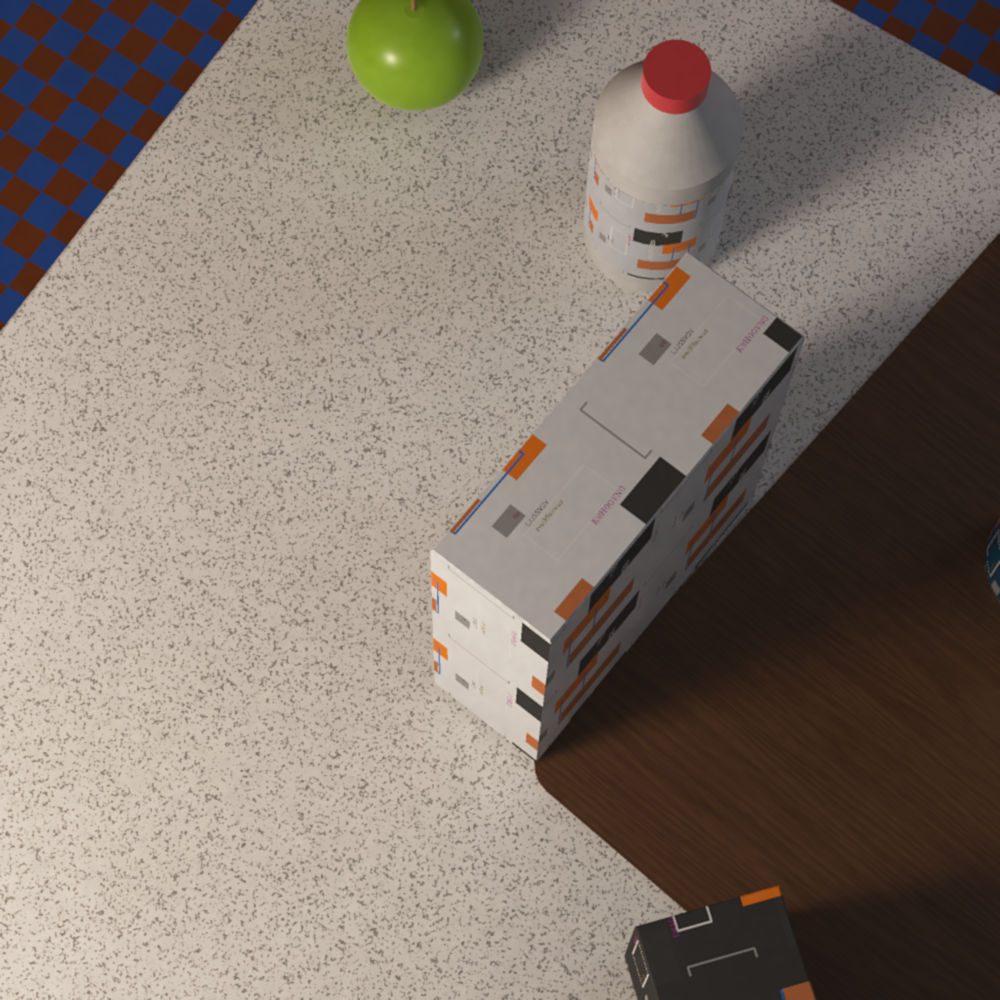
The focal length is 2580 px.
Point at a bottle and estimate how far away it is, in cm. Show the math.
Position in the image: (660, 165)
Edges: (590, 156), (733, 174)
Size in pixels = √((733 − 590)² + (174 − 156)²) = 144 px
Physical size ≈ 6.6 cm
Distance = focal length × physical size ÷ size in pixels = 2580 × 6.6 ÷ 144 = 118.2 cm
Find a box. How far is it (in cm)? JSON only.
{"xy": [608, 505], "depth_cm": 102.3}
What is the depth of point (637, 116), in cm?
115.0
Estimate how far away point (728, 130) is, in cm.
116.4
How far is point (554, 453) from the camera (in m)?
1.030
